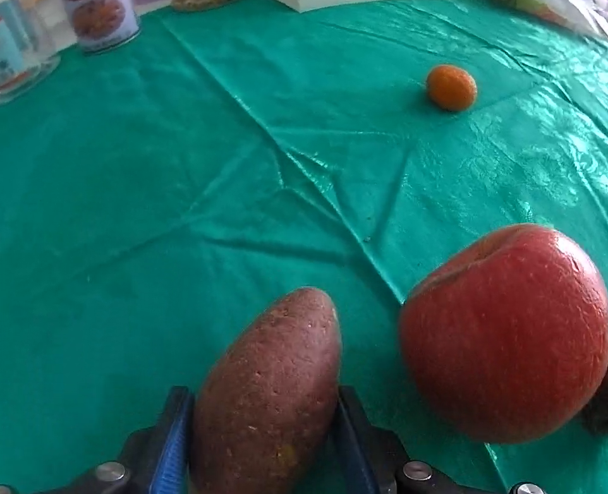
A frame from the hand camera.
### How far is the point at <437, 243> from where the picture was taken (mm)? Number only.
161

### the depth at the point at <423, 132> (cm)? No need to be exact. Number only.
20

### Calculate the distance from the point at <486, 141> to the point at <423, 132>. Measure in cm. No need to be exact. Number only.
4

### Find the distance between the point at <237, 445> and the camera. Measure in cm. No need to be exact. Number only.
8

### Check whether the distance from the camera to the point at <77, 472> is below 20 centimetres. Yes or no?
yes

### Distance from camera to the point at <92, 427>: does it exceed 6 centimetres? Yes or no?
yes

